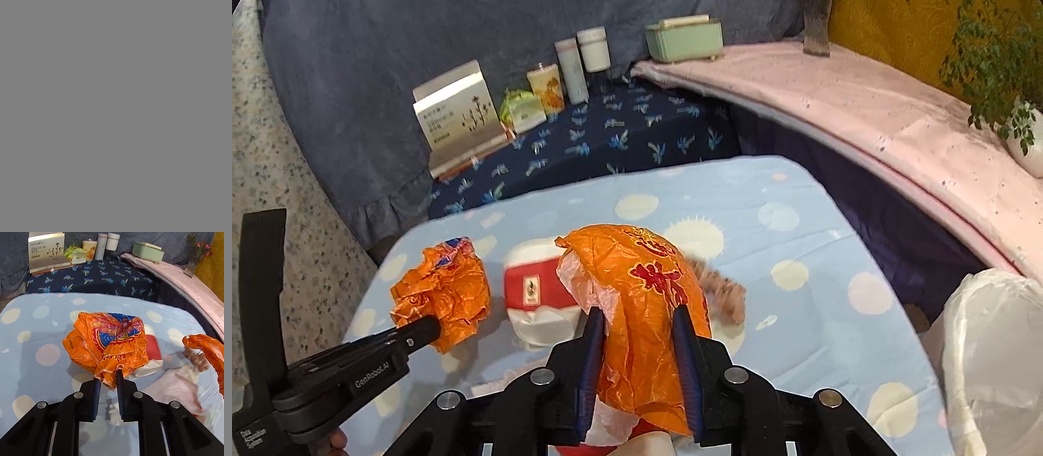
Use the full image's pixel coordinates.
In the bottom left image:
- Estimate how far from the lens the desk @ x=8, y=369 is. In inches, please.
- The camera is 6.3 in from the desk @ x=8, y=369.
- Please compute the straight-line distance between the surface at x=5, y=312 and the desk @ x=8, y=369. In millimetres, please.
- Close to 196 mm.
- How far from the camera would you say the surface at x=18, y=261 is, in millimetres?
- I'd say 395 mm.
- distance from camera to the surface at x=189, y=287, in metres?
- 0.541 m, roughly.
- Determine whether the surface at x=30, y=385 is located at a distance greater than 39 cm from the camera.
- No.
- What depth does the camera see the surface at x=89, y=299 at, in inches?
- The camera is 12.3 in from the surface at x=89, y=299.
